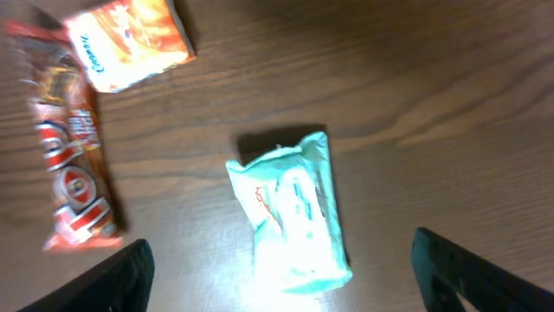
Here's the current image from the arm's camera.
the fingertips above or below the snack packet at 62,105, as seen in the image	Below.
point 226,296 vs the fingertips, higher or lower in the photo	Lower.
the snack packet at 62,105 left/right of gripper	Left.
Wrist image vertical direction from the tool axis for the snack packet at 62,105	Up.
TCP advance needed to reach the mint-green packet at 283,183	3.9 inches.
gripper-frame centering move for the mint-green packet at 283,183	0.2 inches to the right / 1.1 inches down.
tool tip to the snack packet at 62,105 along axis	4.9 inches.
